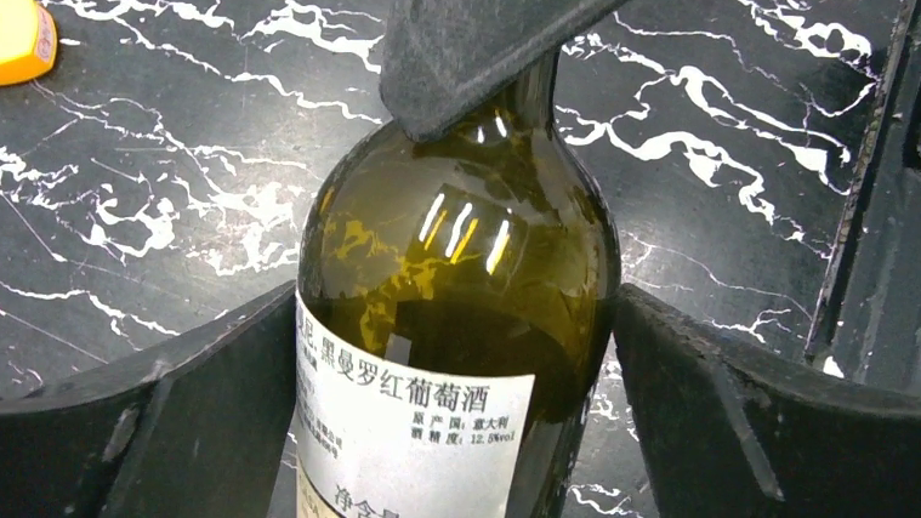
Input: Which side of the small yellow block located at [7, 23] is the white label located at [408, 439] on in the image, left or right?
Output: right
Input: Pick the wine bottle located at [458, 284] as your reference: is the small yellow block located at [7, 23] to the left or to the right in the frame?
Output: left
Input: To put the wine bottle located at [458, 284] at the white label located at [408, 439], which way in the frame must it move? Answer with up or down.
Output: down
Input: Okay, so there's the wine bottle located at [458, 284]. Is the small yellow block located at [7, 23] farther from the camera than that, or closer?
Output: farther
